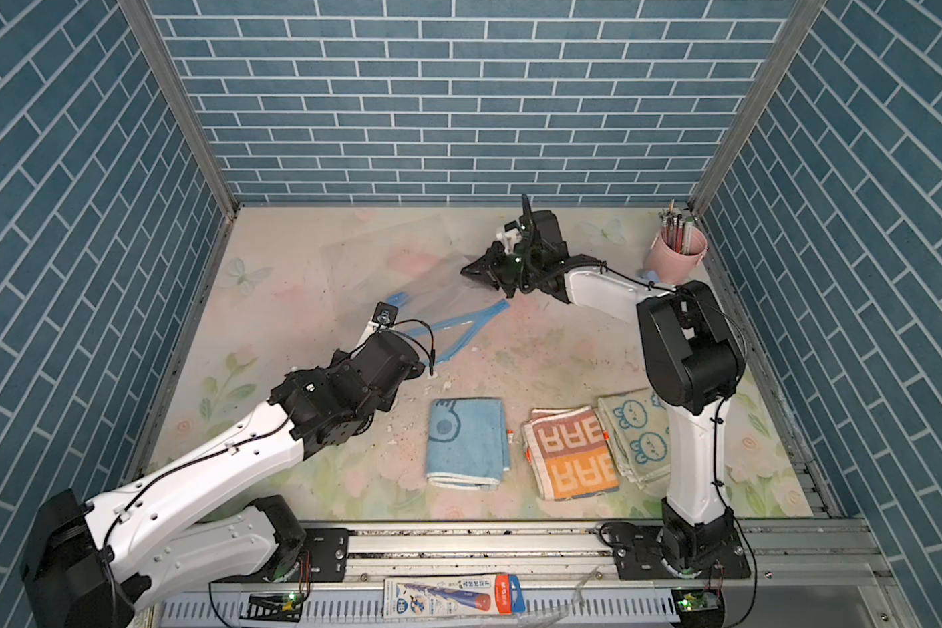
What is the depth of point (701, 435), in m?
0.593
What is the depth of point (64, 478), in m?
0.728
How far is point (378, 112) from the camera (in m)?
1.067
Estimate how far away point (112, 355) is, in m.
0.835
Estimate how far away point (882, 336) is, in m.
0.748
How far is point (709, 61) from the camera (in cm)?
98.9
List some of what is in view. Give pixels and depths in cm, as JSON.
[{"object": "orange white folded towel", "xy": [569, 452], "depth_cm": 82.7}, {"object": "red blue packaged item", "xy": [403, 598], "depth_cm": 70.9}, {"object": "aluminium mounting rail", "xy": [570, 572], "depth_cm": 74.6}]
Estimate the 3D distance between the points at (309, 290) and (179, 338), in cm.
29.0
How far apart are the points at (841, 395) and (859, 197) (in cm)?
33.2
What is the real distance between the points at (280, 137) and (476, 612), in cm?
97.1
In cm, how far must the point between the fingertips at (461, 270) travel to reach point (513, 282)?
12.8
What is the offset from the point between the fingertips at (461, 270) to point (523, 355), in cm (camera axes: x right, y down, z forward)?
12.3, 16.8, -0.2
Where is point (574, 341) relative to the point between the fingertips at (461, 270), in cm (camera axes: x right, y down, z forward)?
23.1, 14.5, 2.0
